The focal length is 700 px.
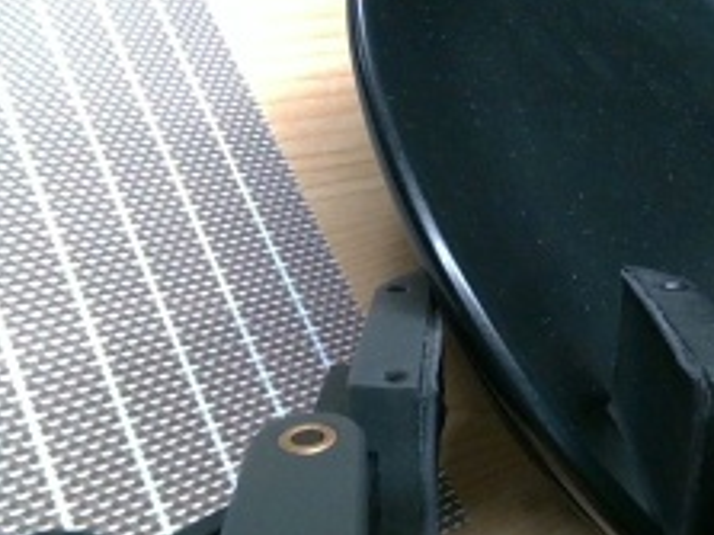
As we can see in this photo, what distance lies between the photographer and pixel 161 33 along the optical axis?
175mm

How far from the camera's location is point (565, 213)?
0.16m

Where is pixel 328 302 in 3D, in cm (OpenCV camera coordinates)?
(-0.6, 0.8, 15.3)

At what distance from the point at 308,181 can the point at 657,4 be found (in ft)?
0.40

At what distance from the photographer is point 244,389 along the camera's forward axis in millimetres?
137

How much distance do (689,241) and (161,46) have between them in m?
0.14

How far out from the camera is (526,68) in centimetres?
17.0

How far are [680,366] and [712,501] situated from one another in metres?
0.01

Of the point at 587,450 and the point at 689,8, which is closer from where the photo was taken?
the point at 587,450

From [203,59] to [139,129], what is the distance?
0.03 metres

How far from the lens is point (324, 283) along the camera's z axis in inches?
6.11

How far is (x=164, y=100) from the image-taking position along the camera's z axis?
0.542 ft

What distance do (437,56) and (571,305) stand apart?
58 millimetres

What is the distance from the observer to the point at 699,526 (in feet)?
0.24

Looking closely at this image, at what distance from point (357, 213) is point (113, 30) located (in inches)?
2.70

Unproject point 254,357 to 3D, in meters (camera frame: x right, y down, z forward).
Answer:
(-0.019, 0.018, 0.141)

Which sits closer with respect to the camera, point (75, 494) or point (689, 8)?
point (75, 494)

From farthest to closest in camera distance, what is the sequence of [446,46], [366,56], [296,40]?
[296,40] → [446,46] → [366,56]

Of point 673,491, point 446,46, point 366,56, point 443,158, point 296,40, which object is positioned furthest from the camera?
point 296,40

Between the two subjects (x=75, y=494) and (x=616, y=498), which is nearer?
(x=616, y=498)

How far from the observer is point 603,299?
0.487ft

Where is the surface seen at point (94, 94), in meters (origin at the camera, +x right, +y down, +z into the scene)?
(-0.055, -0.037, 0.160)

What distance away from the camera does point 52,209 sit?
0.14 metres
